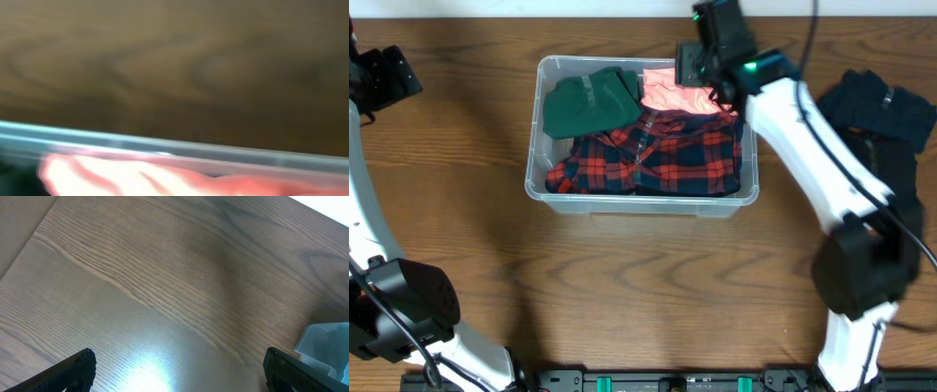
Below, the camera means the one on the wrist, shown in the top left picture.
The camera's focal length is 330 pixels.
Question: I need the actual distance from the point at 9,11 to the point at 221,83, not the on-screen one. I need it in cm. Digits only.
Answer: 25.9

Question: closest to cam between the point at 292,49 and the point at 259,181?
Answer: point at 259,181

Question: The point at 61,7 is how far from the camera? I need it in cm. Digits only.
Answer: 38.1

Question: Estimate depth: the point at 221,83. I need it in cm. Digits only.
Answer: 31.7

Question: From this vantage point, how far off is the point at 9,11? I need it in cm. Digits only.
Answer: 39.3

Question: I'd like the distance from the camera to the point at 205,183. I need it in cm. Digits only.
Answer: 16.6

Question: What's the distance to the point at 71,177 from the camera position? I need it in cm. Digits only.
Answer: 17.5

